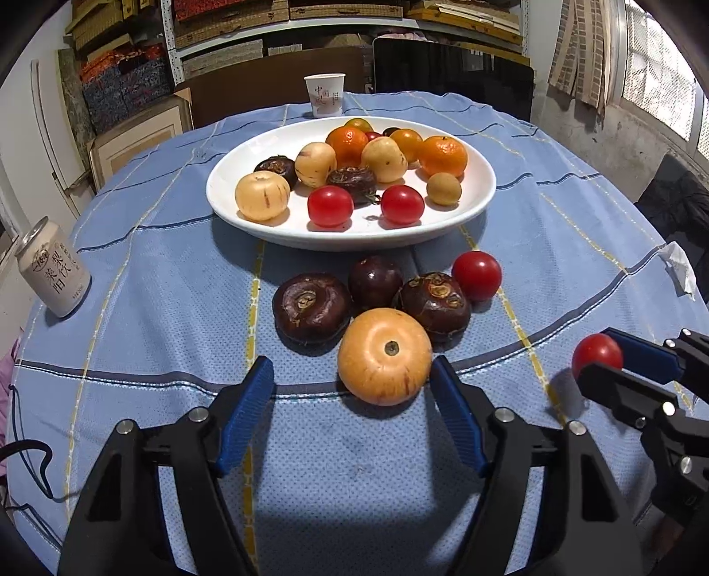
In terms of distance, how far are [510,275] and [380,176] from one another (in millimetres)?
131

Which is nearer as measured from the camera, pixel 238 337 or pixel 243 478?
pixel 243 478

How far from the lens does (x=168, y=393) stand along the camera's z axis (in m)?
0.12

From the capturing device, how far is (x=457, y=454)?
10.2 centimetres

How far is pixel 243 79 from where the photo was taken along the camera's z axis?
878mm

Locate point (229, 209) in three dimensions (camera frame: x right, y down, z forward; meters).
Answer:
(-0.088, -0.061, 0.179)

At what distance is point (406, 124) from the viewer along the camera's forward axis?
0.927 feet

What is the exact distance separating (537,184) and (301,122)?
30.4 cm

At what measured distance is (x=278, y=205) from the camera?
179 millimetres

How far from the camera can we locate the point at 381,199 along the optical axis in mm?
179

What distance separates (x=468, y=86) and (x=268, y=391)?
60.75 inches

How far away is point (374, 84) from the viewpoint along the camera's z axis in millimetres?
1028

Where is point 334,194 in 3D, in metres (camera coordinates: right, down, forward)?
(-0.010, -0.065, 0.173)

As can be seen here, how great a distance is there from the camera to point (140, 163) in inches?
15.16

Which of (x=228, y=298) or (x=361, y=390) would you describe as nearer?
(x=361, y=390)

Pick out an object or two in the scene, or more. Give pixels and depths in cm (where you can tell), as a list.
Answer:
- crumpled white tissue [678,268]
- white oval plate [481,195]
- red tomato [477,276]: 14.1 cm
- drink can [52,270]
- paper cup [325,95]: 37.9 cm
- tan round fruit [384,357]: 10.8 cm

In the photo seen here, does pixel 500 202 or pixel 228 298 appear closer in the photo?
pixel 228 298
